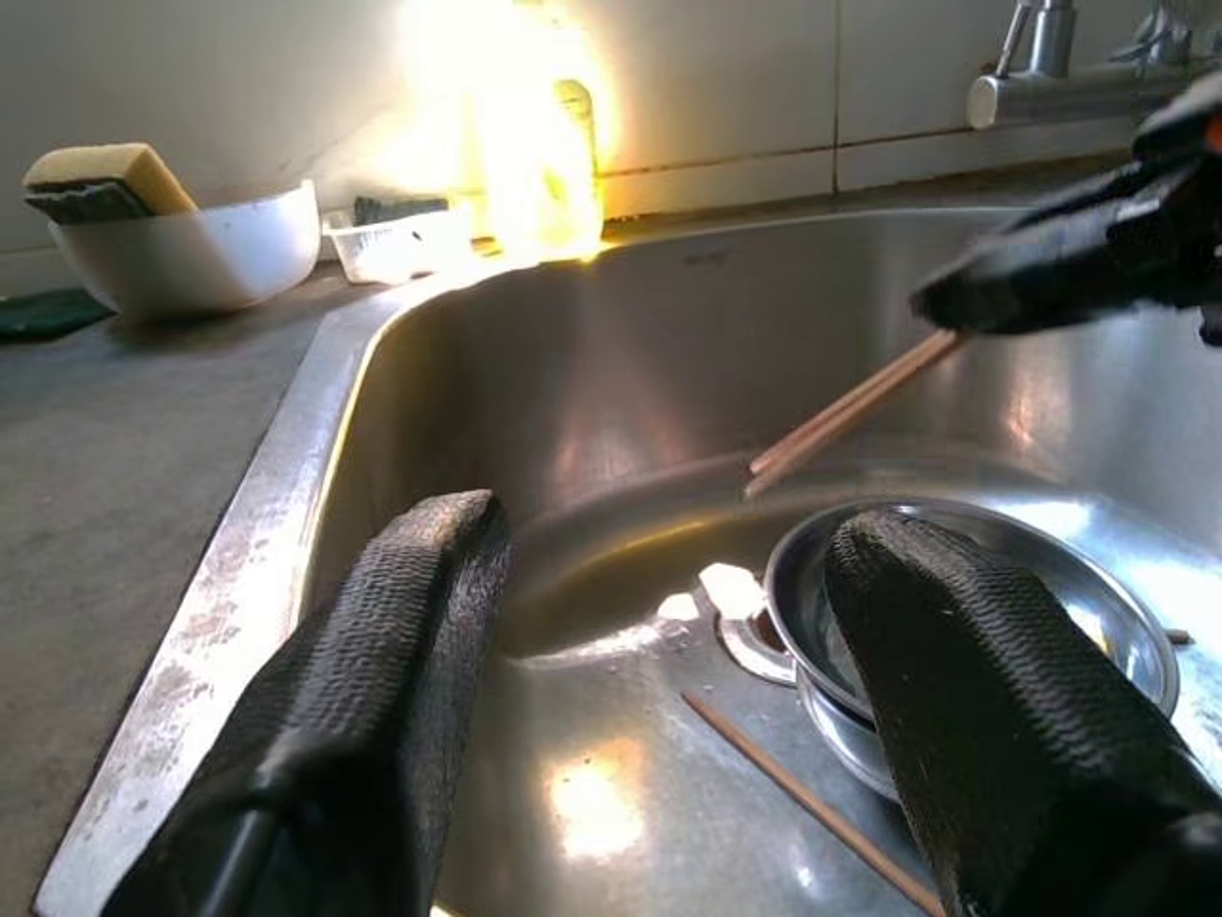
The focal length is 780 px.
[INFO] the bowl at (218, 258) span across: 5.3 centimetres
